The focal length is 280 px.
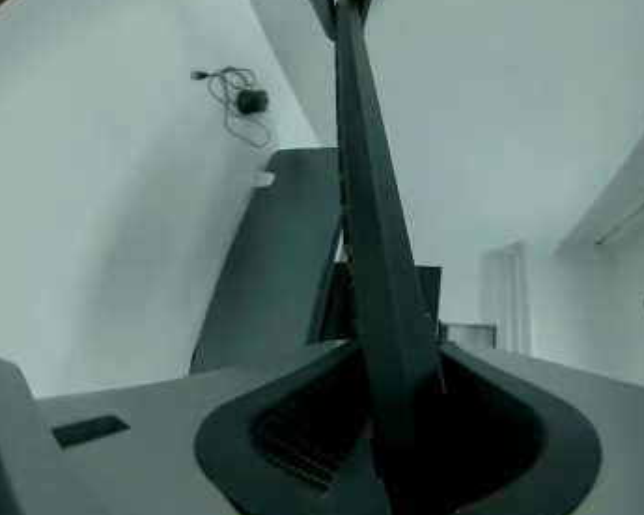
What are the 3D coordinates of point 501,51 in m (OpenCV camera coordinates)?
(0.760, -0.925, 0.875)

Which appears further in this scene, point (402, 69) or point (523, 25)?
point (402, 69)

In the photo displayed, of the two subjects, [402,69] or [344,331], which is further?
[402,69]

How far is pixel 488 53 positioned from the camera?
35.88 inches

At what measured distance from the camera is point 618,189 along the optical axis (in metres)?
1.44

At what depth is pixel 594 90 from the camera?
2.702 feet

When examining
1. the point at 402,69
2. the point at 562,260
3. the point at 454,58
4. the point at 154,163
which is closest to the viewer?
the point at 154,163

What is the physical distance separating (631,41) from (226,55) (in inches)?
64.03

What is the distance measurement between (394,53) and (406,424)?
1.45 metres

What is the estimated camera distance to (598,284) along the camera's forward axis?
88.03 inches

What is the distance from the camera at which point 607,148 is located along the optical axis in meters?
1.12

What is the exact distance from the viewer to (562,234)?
89.50 inches

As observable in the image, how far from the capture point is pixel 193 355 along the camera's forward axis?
0.62 metres

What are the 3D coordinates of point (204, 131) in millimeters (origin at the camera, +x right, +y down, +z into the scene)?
(-256, -248, 564)

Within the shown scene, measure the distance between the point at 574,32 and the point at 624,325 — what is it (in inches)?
121.63

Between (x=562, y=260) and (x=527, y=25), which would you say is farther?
(x=562, y=260)

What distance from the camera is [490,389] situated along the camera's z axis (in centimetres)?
7.0

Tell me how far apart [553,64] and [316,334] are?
58.65 inches

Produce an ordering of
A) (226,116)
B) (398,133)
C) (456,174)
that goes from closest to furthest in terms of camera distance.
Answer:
(226,116), (398,133), (456,174)

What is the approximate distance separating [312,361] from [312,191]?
568mm

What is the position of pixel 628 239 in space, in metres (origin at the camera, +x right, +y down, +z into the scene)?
(3.240, -0.022, 1.925)

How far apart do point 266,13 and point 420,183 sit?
153.0cm

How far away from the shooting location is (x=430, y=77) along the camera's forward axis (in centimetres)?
115.0
